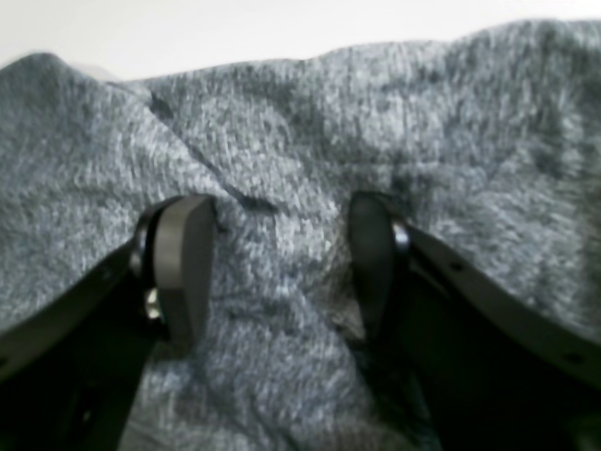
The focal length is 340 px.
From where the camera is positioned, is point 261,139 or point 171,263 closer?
point 171,263

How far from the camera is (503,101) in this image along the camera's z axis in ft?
0.348

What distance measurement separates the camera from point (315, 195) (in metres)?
0.109

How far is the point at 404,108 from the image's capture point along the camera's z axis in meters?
0.106

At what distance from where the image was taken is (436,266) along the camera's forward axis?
7.8 cm

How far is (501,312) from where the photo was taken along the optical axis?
65 mm

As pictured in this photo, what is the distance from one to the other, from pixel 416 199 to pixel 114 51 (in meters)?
0.136

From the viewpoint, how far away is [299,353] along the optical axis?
10.4cm

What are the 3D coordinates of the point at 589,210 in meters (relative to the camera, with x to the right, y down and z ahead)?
(0.082, -0.004, 0.103)

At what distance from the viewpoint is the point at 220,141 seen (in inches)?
4.41

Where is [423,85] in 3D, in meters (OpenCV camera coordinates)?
(0.037, -0.043, 0.108)

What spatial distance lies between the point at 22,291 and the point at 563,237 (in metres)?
0.176

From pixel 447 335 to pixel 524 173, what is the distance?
6.2cm

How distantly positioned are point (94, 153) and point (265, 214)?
0.064 meters

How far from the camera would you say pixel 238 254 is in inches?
4.19

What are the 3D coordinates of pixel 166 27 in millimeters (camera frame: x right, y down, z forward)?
(-55, -81, 137)

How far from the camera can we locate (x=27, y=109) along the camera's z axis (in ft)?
0.401

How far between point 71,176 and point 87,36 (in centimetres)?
7.1

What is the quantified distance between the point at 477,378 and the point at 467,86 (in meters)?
0.084
